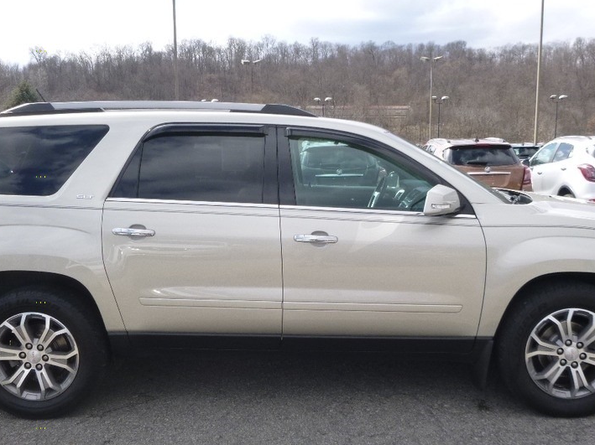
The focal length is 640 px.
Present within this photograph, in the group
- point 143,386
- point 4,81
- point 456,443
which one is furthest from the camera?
point 4,81

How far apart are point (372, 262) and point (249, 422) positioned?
1210 mm

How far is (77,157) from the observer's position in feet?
12.9

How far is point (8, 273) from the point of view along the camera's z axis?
3.84 meters

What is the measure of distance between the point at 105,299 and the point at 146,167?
0.83 m

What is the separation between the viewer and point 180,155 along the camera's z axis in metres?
3.91

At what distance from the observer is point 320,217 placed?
3.75 m

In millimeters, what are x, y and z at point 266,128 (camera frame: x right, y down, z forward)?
(-194, -587, 3954)

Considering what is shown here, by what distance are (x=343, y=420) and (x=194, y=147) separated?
1.89m

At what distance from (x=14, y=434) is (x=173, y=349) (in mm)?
1013

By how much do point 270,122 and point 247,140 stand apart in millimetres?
188

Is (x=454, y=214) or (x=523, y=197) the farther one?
(x=523, y=197)

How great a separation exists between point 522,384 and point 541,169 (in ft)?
29.7

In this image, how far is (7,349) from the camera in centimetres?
384

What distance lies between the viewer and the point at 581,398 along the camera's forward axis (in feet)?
12.6

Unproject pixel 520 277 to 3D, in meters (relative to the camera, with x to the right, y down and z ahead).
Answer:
(1.31, 0.32, 3.73)

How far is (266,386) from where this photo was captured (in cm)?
436

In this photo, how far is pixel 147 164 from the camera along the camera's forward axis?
153 inches

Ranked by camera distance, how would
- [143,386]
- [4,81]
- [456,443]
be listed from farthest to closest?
1. [4,81]
2. [143,386]
3. [456,443]

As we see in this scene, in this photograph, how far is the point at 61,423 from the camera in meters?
3.86

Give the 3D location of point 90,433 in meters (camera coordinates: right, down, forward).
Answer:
(-1.20, 1.22, 3.72)

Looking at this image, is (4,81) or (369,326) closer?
(369,326)

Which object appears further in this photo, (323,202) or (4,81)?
(4,81)
